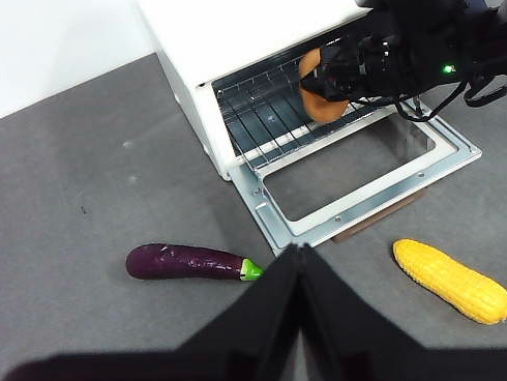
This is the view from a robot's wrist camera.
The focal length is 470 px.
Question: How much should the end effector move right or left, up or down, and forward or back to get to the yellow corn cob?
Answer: 184 mm to the right, 227 mm down and 301 mm forward, relative to the hand.

